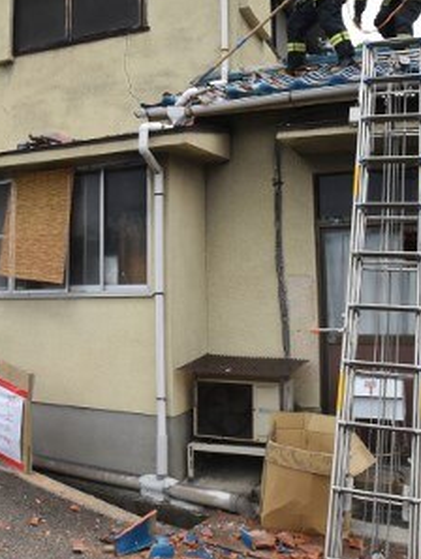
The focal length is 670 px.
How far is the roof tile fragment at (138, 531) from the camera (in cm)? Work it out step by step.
Endpoints: (113, 549), (156, 518)
Physical span ≈ 36.1 cm
Span in the image = √((156 - 113)² + (549 - 518)²) = 53 px
Distance = focal length × physical span / span in the image = 670 × 36.1 / 53 = 456.4 cm
